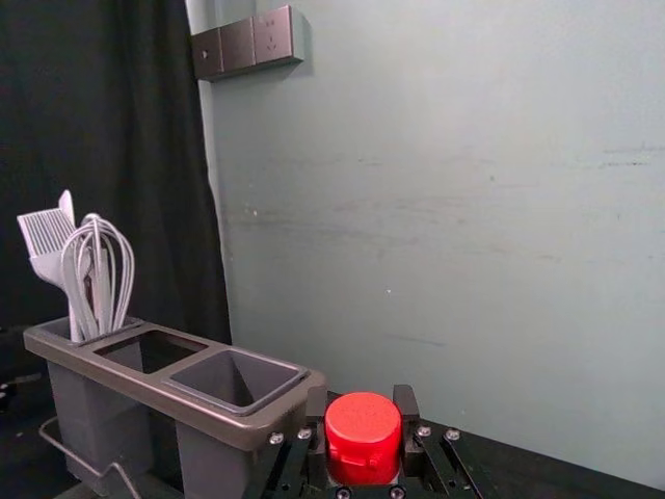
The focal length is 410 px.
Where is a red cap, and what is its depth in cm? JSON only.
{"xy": [363, 430], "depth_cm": 13.6}
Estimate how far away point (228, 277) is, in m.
0.990
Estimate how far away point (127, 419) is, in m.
0.299
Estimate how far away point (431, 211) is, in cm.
69.9
